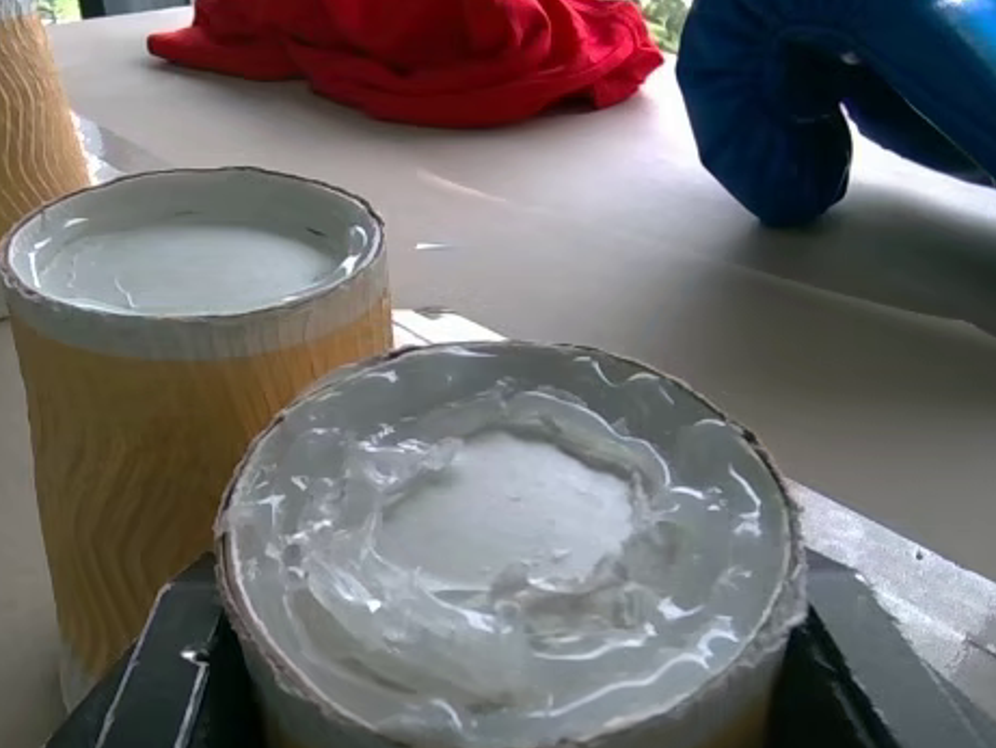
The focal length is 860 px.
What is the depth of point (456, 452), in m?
0.08
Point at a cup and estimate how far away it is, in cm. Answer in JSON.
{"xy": [510, 558], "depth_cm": 7.2}
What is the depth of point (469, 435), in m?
0.08
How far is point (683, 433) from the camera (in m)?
0.08
